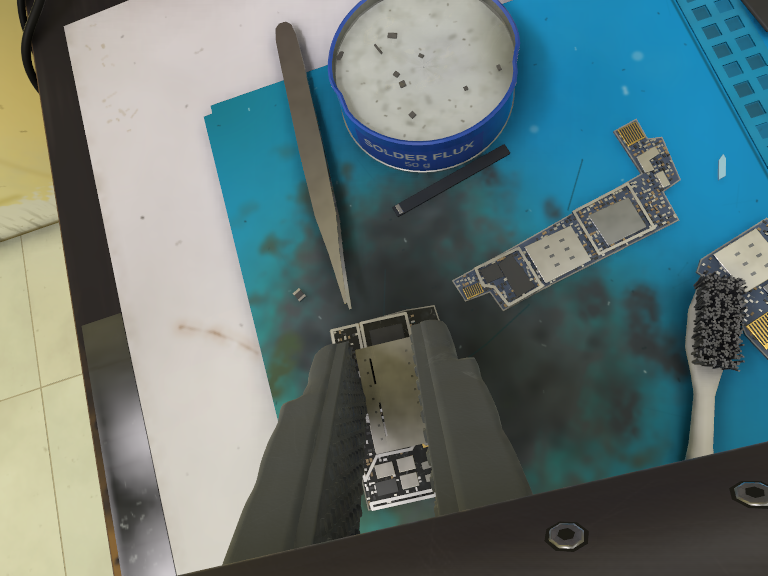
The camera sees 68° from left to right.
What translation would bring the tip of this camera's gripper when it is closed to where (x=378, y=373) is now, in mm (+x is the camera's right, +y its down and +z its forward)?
(-3, 3, 5)

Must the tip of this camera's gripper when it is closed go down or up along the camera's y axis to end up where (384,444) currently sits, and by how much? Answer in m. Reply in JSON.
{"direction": "down", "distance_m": 0.025}

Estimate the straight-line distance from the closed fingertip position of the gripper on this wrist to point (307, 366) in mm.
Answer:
39

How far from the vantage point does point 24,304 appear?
1.08 meters

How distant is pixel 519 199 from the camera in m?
0.21

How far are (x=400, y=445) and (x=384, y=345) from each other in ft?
0.11

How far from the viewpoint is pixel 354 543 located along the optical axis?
0.07 metres

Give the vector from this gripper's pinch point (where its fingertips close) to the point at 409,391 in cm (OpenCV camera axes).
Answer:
(0.7, 0.8, 0.2)

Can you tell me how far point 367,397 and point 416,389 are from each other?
0.02 metres

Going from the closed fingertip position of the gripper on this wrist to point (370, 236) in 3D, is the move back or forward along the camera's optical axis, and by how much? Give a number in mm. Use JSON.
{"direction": "forward", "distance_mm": 35}

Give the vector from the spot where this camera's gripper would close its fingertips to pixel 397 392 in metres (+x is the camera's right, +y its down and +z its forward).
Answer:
(0.003, 0.009, 0.002)

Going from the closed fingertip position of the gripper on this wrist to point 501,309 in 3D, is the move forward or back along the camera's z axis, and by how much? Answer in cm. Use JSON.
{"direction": "forward", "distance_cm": 2.1}

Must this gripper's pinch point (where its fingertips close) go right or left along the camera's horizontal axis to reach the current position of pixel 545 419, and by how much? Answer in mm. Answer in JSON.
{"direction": "right", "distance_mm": 54}

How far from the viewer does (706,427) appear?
0.592 ft

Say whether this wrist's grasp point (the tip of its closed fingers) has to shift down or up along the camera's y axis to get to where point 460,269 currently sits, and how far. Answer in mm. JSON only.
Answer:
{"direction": "up", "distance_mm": 32}

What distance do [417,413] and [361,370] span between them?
0.02 meters

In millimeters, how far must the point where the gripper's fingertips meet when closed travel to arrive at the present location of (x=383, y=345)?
9

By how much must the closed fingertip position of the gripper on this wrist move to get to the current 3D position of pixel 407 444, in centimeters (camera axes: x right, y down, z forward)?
(0.6, 2.5, -0.2)

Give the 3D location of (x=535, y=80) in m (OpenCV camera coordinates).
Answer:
(0.060, -0.082, 0.226)

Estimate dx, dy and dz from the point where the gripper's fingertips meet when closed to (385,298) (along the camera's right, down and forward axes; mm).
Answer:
(-1, -21, 28)
